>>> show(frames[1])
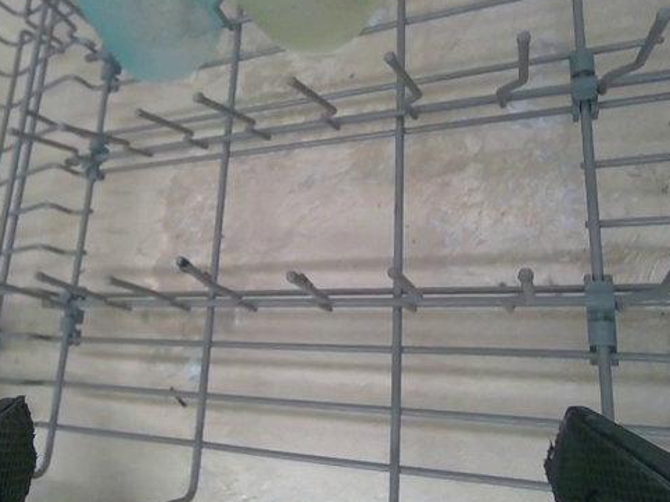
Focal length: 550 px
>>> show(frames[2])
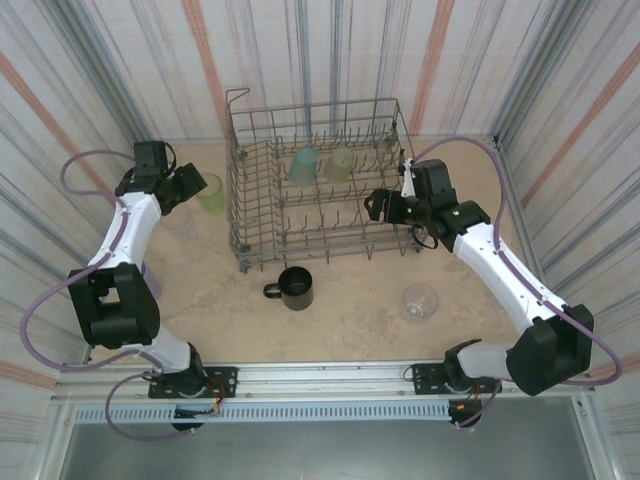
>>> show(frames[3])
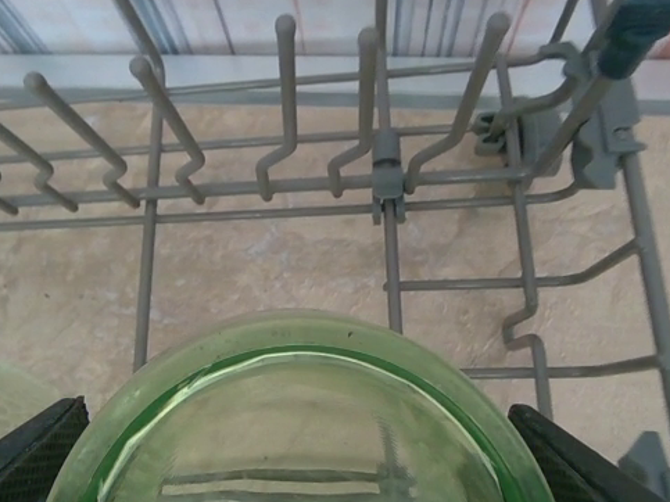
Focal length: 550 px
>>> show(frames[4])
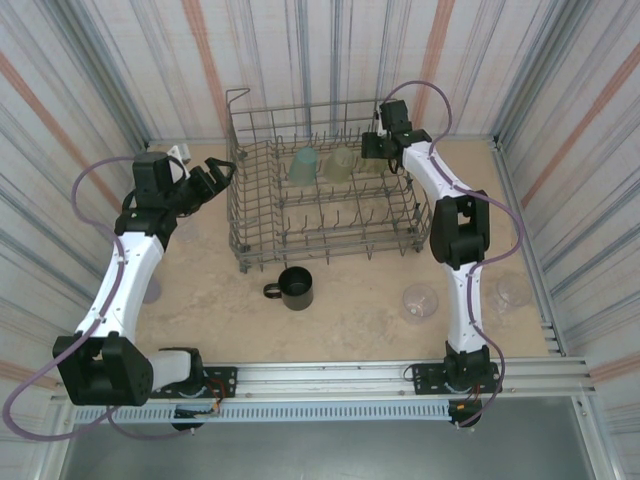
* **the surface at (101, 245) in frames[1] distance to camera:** 39.3 centimeters
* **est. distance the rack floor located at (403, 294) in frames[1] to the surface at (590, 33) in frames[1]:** 17.7 centimeters
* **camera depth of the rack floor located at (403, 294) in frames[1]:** 30.3 centimeters
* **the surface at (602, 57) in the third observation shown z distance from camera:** 12.6 centimeters
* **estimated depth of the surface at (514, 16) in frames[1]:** 32.9 centimeters
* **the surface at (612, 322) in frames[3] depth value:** 21.9 centimeters
